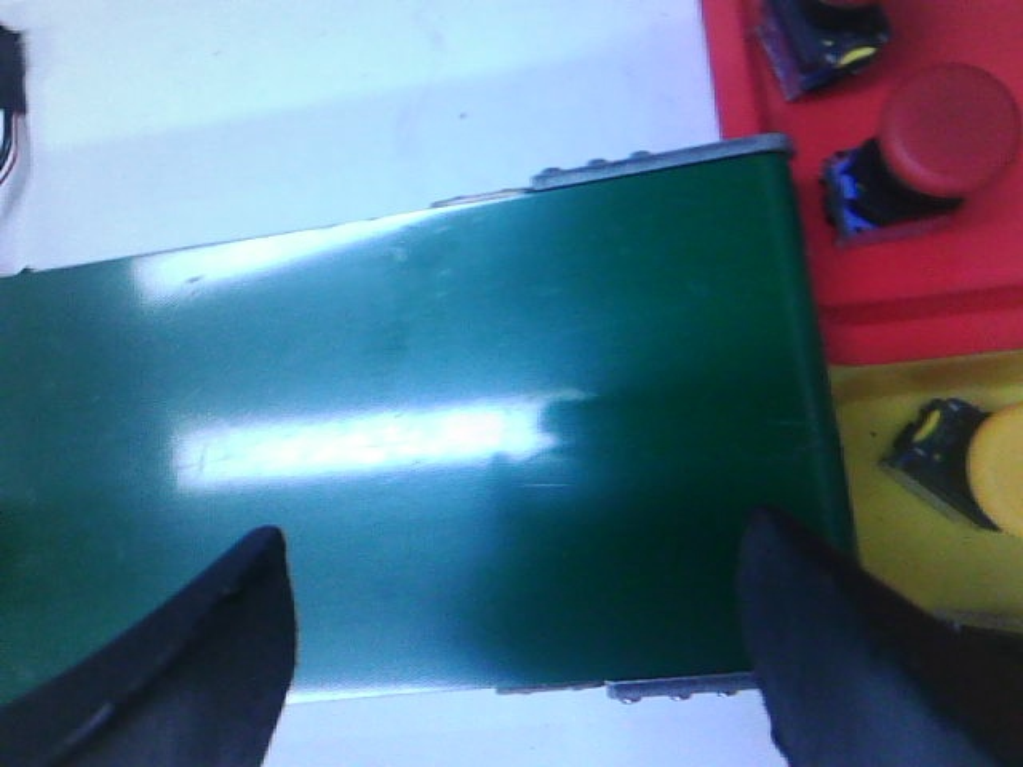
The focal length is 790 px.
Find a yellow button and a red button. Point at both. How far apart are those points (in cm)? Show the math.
Yellow button: pixel (996, 446), depth ≈ 21.4 cm
Red button: pixel (950, 120), depth ≈ 22.0 cm
Gap in the image plane ≈ 9.0 cm
Depth gap = 22.0 − 21.4 = 0.6 cm
Straight-line distance = √(gap in the image plane² + depth gap²) = √(9.0² + 0.6²) = 9.0 cm
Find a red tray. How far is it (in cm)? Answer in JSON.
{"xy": [939, 294], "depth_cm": 28.8}
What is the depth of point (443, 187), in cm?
31.9
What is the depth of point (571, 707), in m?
0.300
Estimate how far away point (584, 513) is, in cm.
23.4
